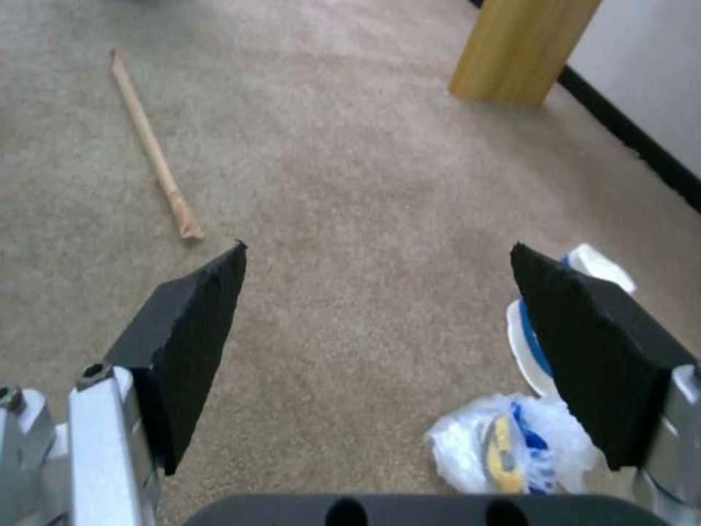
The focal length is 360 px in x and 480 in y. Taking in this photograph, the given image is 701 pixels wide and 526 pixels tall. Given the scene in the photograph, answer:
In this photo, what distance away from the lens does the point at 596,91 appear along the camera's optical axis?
110.3 cm

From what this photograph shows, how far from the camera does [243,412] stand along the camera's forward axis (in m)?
0.28

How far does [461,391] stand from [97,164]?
418 millimetres

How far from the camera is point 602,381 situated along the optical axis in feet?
0.29

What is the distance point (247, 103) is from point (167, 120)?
0.12m

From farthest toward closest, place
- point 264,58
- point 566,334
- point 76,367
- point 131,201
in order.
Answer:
point 264,58, point 131,201, point 76,367, point 566,334

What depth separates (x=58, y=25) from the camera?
0.46 metres

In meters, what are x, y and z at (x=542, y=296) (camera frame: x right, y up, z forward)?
(0.061, -0.008, 0.112)

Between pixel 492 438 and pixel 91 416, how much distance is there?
0.29 meters

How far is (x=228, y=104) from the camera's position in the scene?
19.38 inches

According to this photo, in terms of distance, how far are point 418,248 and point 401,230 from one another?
29 mm

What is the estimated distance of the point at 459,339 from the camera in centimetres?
39.8

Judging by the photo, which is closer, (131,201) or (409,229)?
(131,201)

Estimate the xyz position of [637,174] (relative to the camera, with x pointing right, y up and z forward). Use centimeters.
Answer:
(78.0, 18.1, 94.3)

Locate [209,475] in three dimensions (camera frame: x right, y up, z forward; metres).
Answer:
(-0.102, -0.115, 0.250)

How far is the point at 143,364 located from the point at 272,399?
0.758 ft

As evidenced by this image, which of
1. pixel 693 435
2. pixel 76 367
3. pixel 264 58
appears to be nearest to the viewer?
pixel 693 435

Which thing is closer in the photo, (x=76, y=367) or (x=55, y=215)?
(x=76, y=367)

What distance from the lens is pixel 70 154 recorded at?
1.172ft

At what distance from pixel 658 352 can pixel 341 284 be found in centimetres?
31.8

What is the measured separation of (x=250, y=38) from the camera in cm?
62.4

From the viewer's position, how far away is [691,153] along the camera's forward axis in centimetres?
95.1

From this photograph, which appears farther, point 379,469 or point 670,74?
point 670,74
